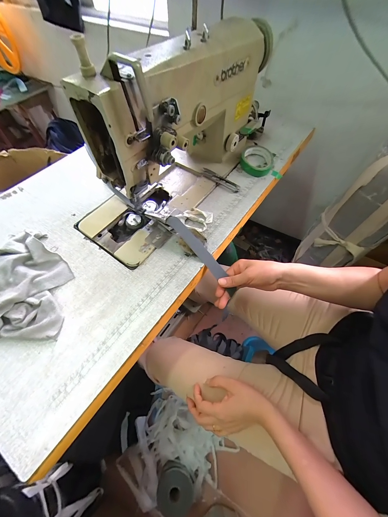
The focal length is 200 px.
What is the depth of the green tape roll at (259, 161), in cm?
54.2
